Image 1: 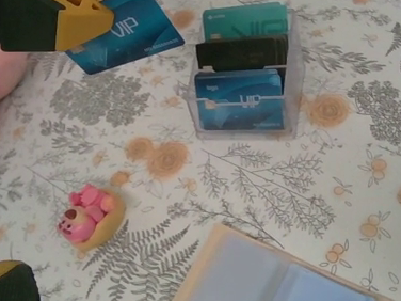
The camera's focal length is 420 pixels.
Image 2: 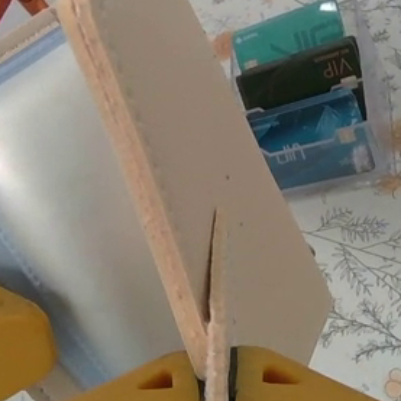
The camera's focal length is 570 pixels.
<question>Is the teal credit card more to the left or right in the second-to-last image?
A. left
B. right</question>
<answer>B.</answer>
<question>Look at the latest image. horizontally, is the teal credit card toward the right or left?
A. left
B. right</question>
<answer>B.</answer>
